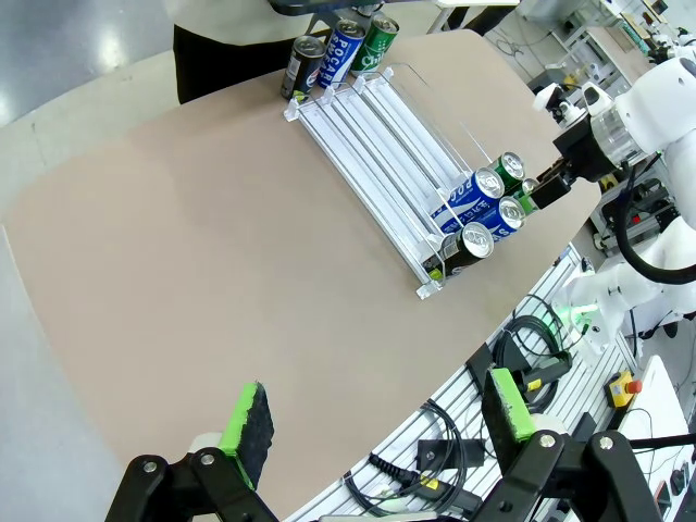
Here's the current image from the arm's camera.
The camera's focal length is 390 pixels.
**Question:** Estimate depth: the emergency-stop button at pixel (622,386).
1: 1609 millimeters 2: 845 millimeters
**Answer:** 2

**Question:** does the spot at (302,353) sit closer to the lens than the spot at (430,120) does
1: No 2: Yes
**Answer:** 2

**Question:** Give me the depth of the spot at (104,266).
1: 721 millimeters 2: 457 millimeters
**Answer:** 2

